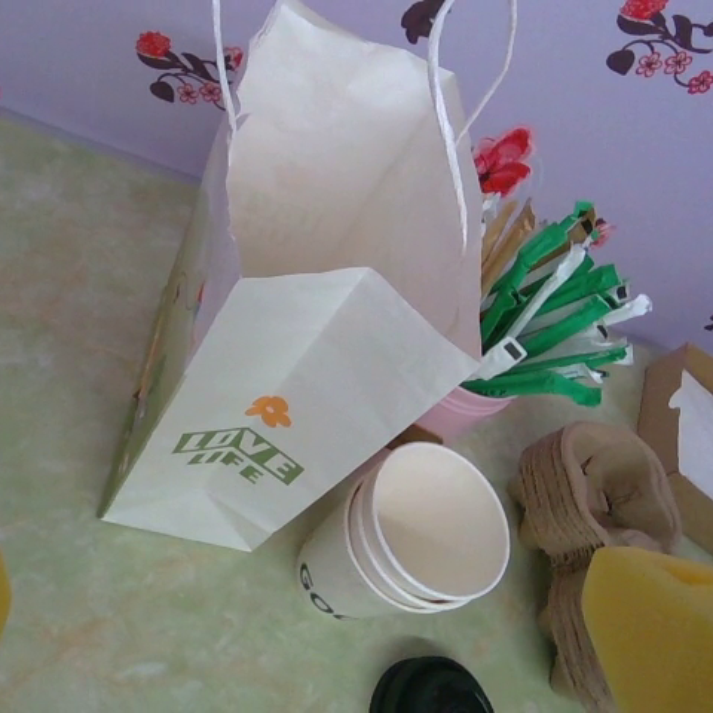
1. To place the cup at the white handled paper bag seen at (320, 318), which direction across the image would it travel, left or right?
left
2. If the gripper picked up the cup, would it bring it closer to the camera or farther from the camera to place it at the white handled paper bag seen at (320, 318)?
closer
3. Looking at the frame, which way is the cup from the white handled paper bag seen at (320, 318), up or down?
down
